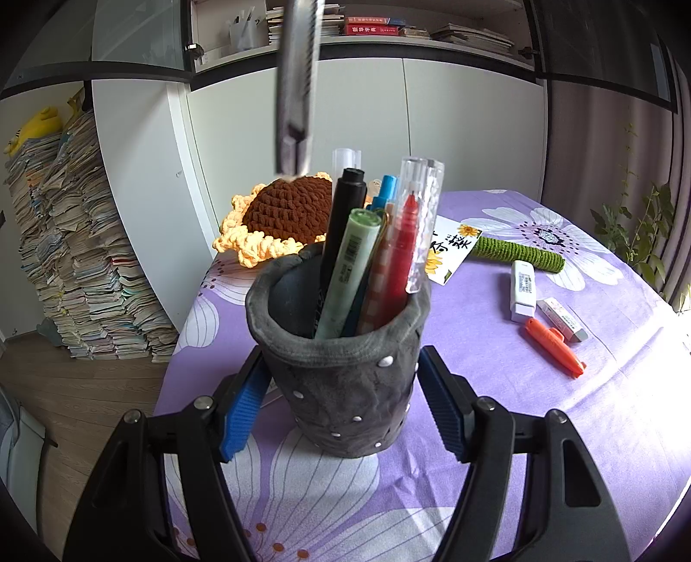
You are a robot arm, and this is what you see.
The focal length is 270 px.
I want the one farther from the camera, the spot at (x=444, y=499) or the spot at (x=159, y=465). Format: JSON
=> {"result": "spot at (x=444, y=499)"}
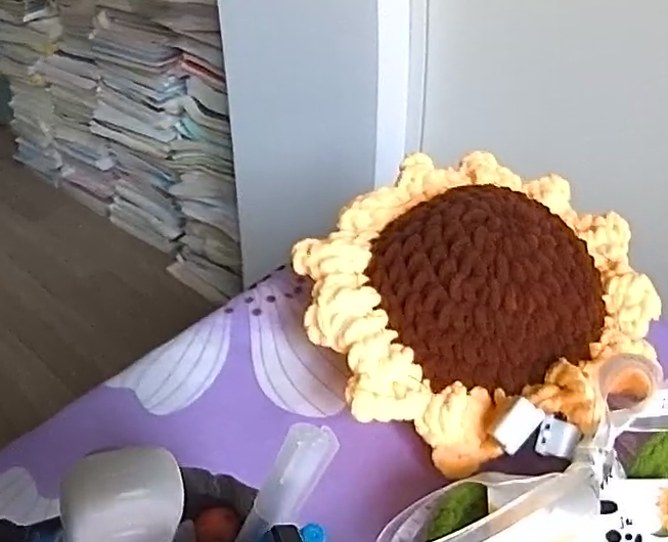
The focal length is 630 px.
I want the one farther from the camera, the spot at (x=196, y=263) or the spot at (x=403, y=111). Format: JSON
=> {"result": "spot at (x=196, y=263)"}
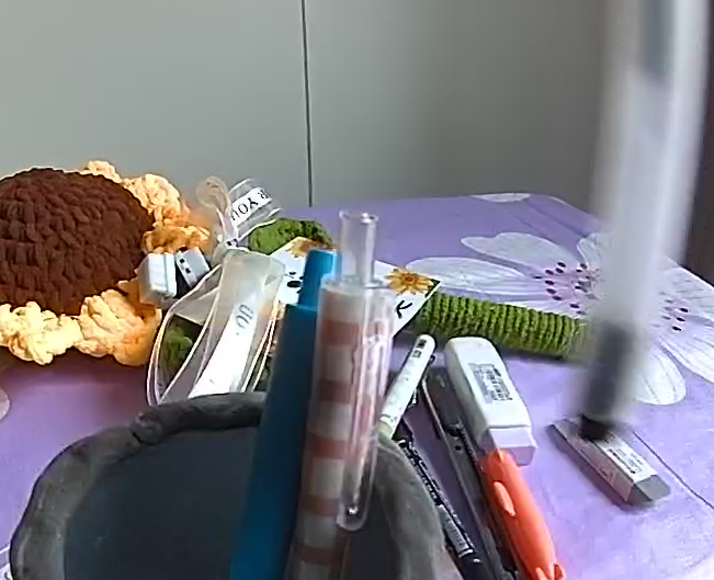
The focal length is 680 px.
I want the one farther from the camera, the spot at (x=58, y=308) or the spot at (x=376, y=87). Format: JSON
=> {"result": "spot at (x=376, y=87)"}
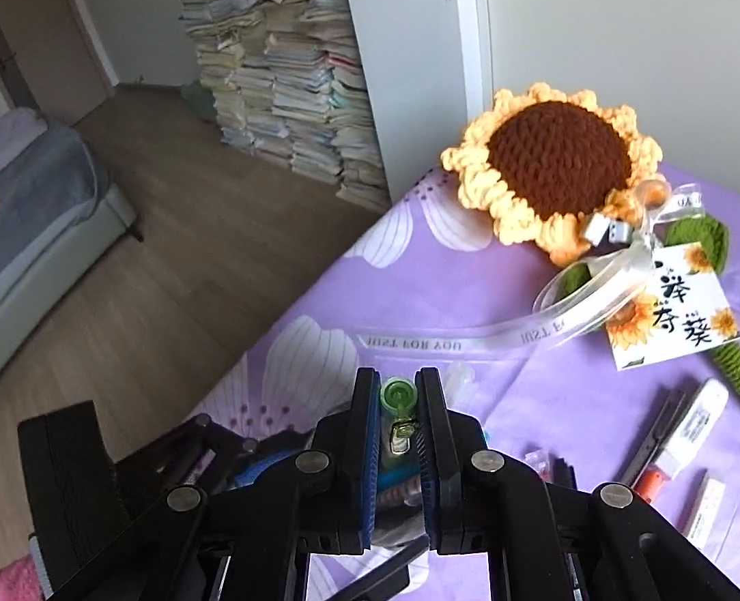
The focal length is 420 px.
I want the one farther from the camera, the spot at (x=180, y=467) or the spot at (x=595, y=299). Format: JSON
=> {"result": "spot at (x=595, y=299)"}
